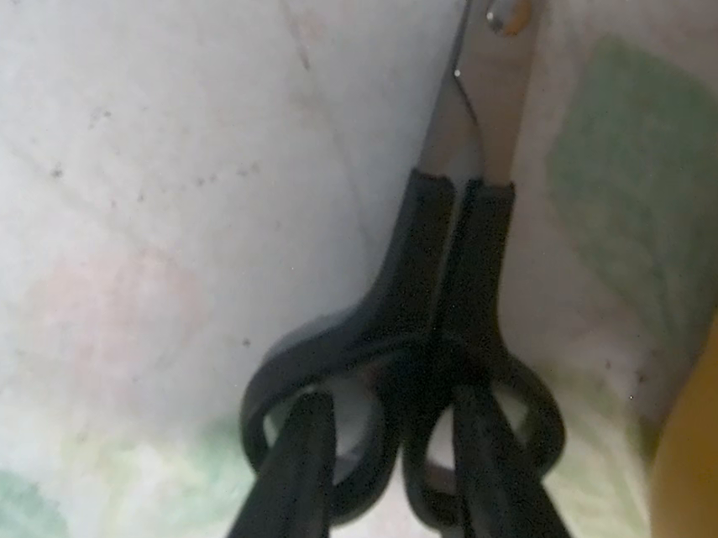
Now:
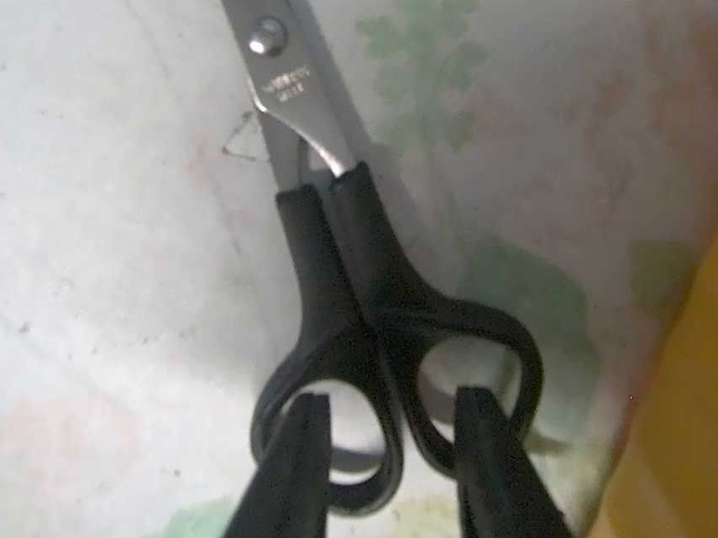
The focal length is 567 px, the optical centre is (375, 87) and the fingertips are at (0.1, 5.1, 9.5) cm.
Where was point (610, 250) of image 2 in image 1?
out of view
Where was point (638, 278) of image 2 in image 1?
out of view
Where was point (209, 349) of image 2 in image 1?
[276, 190]
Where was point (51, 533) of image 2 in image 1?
[106, 418]
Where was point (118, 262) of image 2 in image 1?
[163, 84]
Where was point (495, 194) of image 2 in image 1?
out of view
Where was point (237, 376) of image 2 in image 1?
[310, 222]
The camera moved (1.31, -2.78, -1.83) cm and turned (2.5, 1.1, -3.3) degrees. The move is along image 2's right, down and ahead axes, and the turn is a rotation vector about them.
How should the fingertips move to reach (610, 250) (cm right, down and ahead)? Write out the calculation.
Match in image 1: out of view, so can't triangulate
Depth ≈ 11.0 cm
Right of the camera ≈ 4.5 cm
Down from the camera ≈ 2.9 cm
From the fingertips = (right, down, depth) - fingertips = (4.5, 2.9, 11.0) - (0.1, 5.1, 9.5) = (4.4, -2.2, 1.5) cm
Between the fingers? no
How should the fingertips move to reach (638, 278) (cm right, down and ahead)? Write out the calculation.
Match in image 1: out of view, so can't triangulate
Depth ≈ 11.2 cm
Right of the camera ≈ 5.2 cm
Down from the camera ≈ 3.5 cm
From the fingertips = (right, down, depth) - fingertips = (5.2, 3.5, 11.2) - (0.1, 5.1, 9.5) = (5.1, -1.6, 1.7) cm
Between the fingers? no
